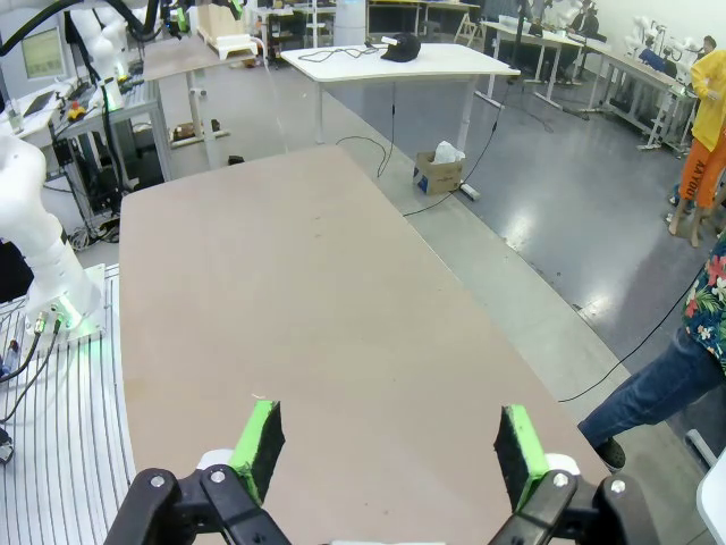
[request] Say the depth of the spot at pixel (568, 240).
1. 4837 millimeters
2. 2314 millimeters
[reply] 2.
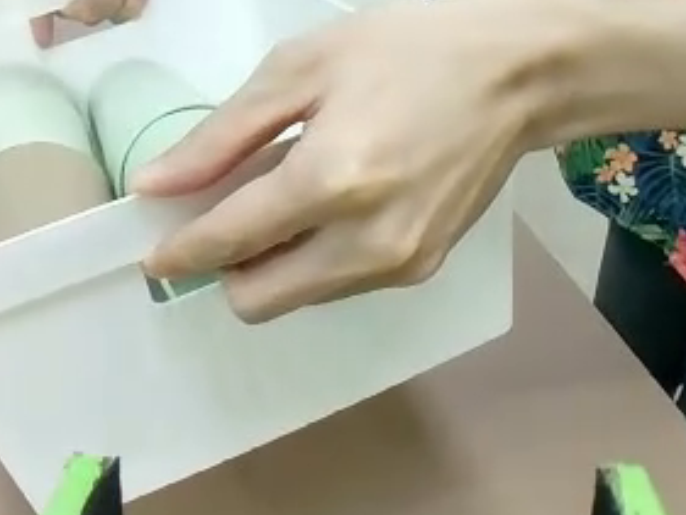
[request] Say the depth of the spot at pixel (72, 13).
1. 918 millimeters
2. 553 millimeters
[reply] 2.
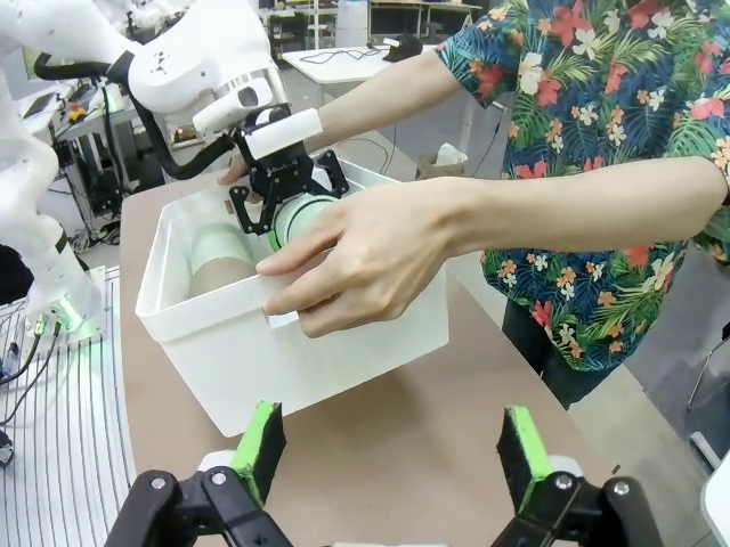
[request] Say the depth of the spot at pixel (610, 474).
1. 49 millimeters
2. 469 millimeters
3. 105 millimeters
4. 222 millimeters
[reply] 2.
